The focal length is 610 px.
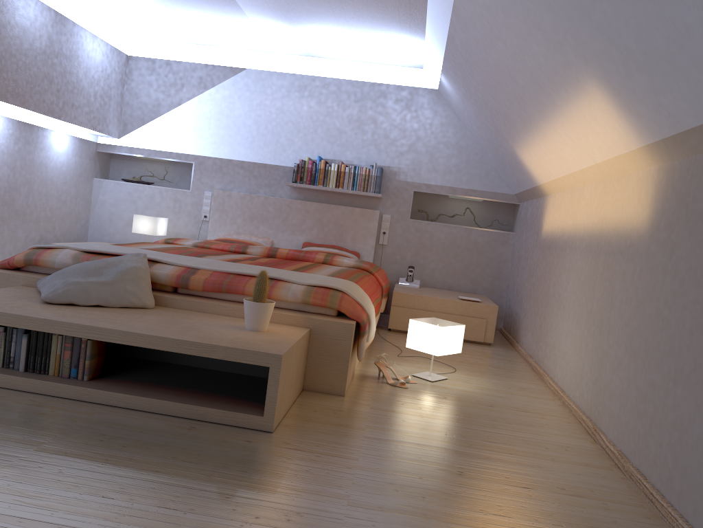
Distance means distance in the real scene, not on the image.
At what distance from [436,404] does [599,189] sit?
1463mm

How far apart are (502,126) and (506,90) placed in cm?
71

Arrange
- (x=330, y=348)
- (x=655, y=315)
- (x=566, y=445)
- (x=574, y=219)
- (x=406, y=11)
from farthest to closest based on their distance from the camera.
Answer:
1. (x=406, y=11)
2. (x=574, y=219)
3. (x=330, y=348)
4. (x=566, y=445)
5. (x=655, y=315)

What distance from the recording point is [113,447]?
201 cm

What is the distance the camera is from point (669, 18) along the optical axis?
1814 mm

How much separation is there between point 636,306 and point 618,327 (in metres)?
0.20

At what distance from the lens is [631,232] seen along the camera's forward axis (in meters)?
2.74

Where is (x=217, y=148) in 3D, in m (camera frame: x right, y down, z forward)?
(-1.33, -1.15, 6.04)

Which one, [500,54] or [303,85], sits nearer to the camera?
[500,54]

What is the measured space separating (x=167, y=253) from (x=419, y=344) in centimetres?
160

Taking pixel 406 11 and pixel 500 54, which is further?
pixel 406 11

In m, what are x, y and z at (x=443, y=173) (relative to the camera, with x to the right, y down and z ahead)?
(0.88, -0.86, 5.83)

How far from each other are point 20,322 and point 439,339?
206cm

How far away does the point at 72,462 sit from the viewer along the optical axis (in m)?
1.86

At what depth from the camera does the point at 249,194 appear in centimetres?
593

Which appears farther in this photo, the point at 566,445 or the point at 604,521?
the point at 566,445

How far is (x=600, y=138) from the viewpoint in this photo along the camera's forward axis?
291 centimetres

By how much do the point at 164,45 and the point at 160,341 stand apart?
4568mm

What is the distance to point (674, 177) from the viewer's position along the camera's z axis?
2354 mm

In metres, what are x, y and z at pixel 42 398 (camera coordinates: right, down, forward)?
(-1.21, 0.53, 2.38)

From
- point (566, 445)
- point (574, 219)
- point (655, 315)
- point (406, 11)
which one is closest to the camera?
point (655, 315)

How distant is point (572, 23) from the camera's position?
240 cm

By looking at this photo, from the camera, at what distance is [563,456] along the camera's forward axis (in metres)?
2.50
